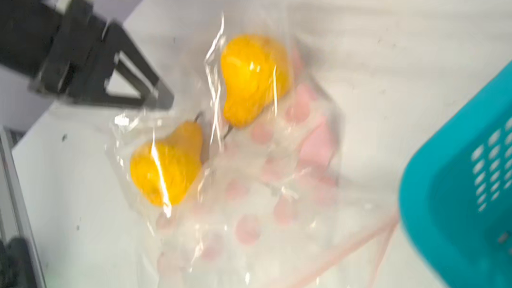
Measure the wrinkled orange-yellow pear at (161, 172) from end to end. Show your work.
True size ~ 6.7 cm
Edge pixels: (136, 186), (200, 153)
Apparent size = sqrt((200 - 136)**2 + (186 - 153)**2) = 72 px
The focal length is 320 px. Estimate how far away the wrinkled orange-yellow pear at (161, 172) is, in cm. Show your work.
Distance = focal length * true size / apparent size = 320 * 6.7 / 72 = 29.8 cm
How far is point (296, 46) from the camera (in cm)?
34.3
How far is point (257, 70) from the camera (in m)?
0.290
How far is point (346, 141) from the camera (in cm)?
28.4
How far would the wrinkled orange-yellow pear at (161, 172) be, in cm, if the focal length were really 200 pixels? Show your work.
Distance = focal length * true size / apparent size = 200 * 6.7 / 72 = 18.6 cm
